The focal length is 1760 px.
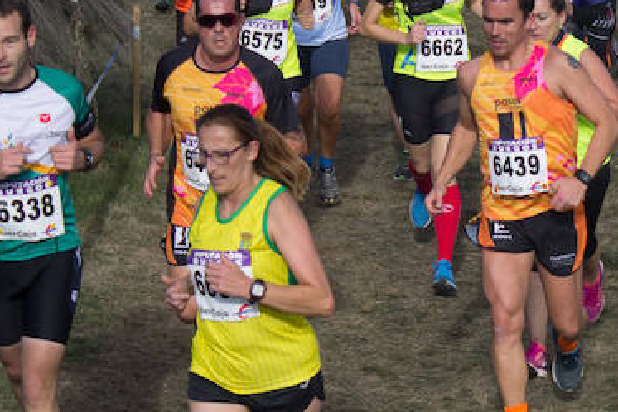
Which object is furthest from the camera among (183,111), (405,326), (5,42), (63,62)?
(63,62)

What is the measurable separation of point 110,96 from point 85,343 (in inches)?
170

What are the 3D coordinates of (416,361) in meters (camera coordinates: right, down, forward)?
(0.57, 0.82, 9.26)

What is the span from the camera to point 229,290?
565 cm

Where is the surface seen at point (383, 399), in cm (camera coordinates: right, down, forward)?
(37, 97, 875)

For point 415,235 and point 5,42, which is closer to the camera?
point 5,42

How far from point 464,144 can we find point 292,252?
230 centimetres

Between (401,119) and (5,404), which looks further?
(401,119)

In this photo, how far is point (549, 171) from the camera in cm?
758

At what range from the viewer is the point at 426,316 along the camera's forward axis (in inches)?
390

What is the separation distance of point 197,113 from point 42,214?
115 centimetres

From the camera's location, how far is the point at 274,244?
19.1ft

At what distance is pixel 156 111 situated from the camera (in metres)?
7.95

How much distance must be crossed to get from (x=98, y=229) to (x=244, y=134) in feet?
18.6

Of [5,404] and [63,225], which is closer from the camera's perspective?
[63,225]

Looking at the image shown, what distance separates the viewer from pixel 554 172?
25.0ft

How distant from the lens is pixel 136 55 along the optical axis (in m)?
12.8

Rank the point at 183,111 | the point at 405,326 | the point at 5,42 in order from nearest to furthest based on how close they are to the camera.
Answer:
1. the point at 5,42
2. the point at 183,111
3. the point at 405,326

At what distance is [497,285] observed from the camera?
7630 mm

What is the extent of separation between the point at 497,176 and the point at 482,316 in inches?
93.6

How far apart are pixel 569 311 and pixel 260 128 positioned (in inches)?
105

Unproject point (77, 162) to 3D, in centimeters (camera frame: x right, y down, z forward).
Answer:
(-88, -16, 672)

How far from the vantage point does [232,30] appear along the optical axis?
7.58 m
